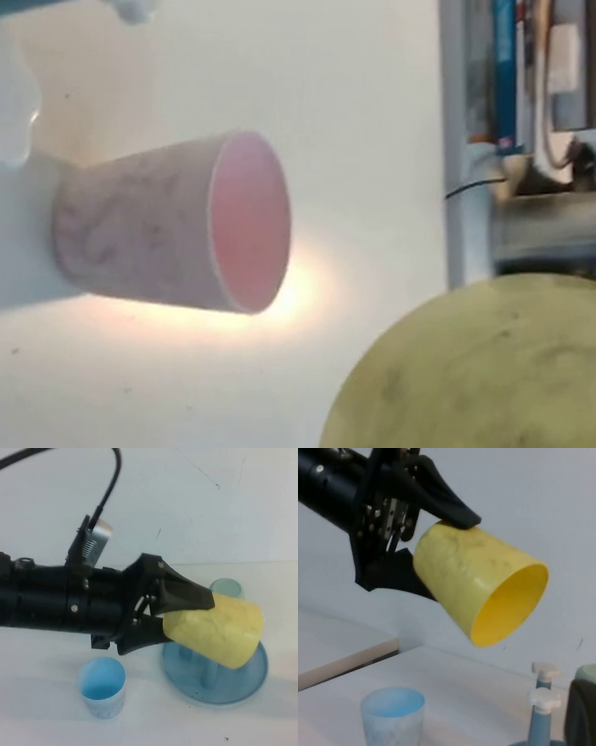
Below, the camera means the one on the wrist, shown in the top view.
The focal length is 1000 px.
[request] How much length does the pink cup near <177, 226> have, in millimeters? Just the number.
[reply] 101
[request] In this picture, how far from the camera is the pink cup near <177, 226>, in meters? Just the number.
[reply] 0.386
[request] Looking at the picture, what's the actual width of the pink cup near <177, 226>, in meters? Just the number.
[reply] 0.064
